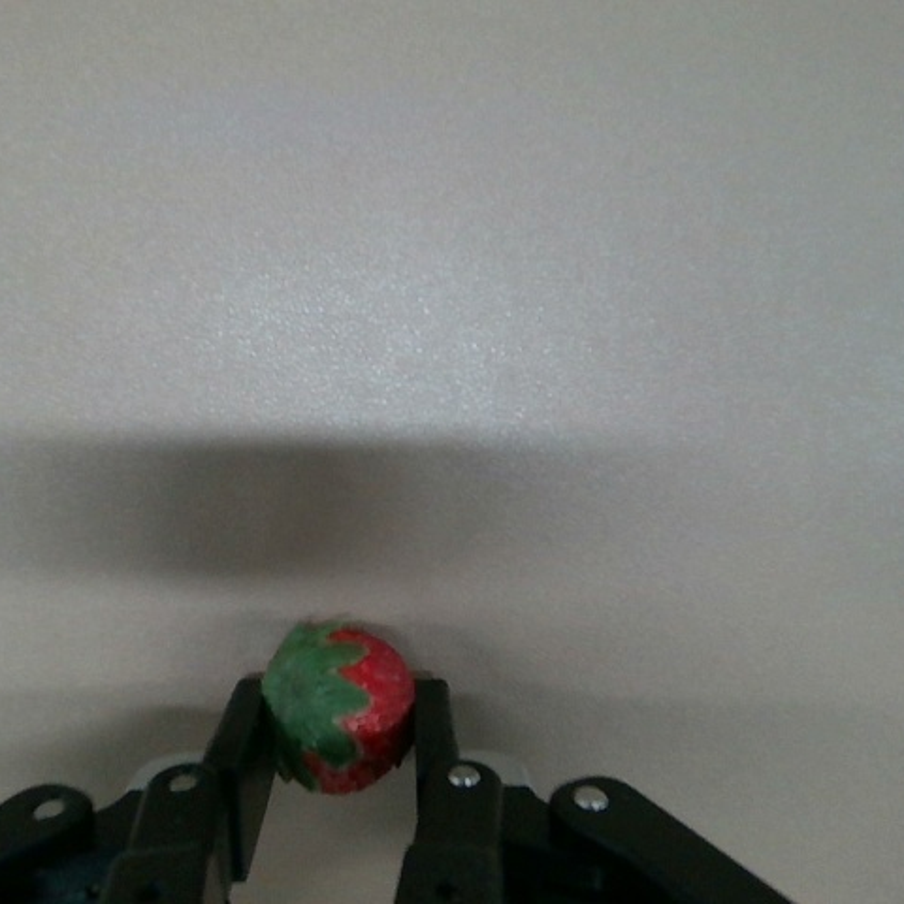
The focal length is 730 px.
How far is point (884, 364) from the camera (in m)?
0.157
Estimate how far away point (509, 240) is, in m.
0.152
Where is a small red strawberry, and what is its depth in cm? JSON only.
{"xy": [338, 688], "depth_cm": 13.7}
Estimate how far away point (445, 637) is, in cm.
15.6
